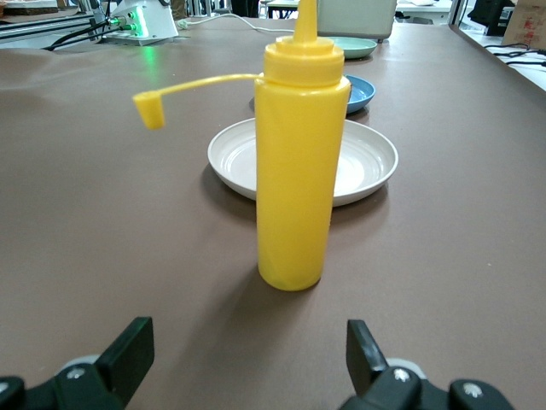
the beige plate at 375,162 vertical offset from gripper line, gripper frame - up by 8 cm
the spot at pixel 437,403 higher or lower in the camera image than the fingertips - lower
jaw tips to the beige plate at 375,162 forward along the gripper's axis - 20 cm
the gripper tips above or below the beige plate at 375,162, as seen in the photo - below
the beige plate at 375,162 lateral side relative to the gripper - right
